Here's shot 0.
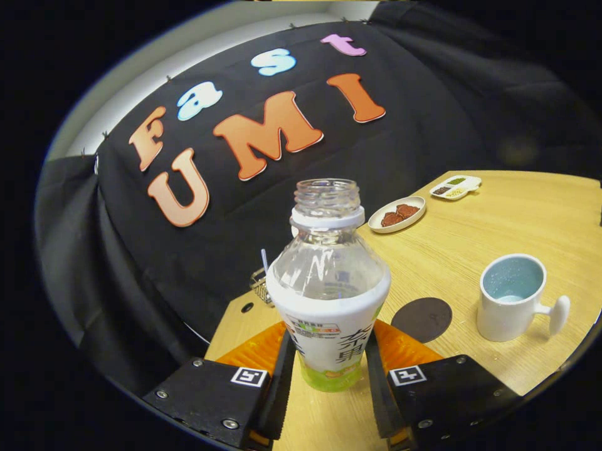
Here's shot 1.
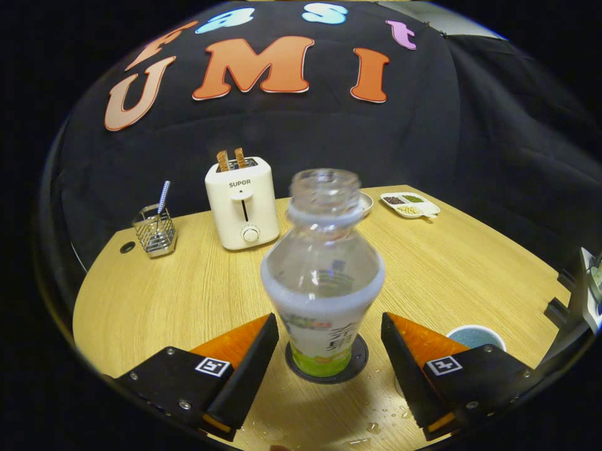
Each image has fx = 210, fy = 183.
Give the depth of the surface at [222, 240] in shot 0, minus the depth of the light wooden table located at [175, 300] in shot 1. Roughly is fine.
493 millimetres.
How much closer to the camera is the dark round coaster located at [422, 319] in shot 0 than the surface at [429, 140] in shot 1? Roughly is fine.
512 millimetres.
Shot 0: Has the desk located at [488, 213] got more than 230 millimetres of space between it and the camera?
Yes.
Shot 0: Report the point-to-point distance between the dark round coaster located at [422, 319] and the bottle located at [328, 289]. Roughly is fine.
Approximately 256 millimetres.
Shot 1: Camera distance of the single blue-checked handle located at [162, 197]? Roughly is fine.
Approximately 385 millimetres.
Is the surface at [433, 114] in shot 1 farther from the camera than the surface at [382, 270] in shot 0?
Yes.
